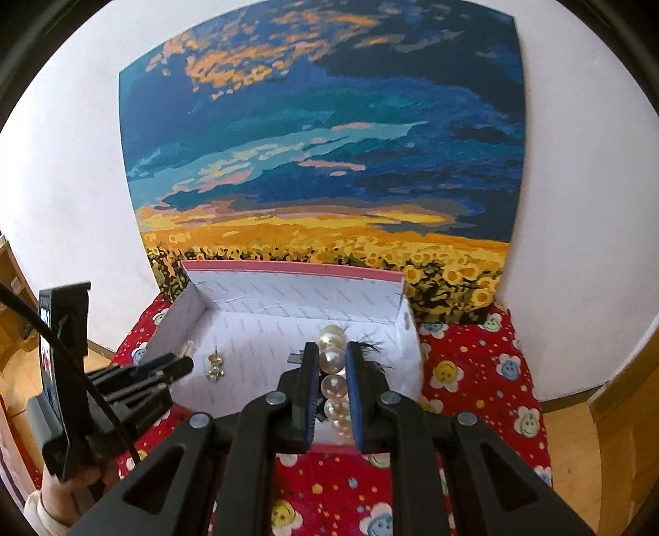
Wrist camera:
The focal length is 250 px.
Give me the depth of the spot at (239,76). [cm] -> 17.6
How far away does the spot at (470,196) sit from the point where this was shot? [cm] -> 21.2
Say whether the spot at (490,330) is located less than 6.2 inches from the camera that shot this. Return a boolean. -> False
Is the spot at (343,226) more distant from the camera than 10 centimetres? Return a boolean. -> True
